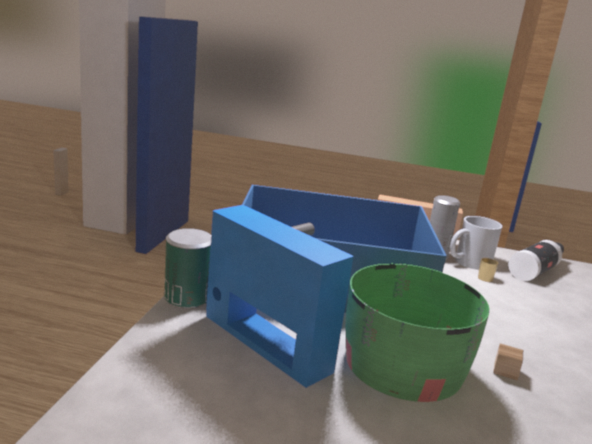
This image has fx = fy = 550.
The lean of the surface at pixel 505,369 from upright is 0 degrees.
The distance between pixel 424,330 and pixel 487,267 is 48.0 cm.
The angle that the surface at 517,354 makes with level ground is 1 degree.
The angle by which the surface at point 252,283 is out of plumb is 0 degrees.
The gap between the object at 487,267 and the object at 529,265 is 4.8 cm.
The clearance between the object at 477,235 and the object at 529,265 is 3.3 cm.
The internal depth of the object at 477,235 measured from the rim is 9.0 cm.
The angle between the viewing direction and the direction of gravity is 70 degrees.
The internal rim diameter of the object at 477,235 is 7.2 cm.
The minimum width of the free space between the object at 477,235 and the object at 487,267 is 2.6 cm.
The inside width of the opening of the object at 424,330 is 18.6 cm.
